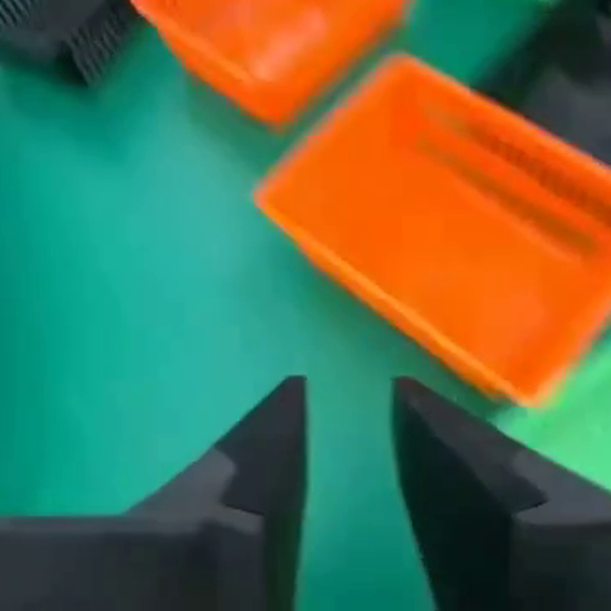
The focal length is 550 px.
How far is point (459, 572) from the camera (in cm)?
7.2
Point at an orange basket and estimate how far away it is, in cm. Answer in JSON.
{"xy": [494, 240], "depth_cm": 30.0}
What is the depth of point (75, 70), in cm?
35.4
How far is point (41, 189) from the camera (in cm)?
34.3
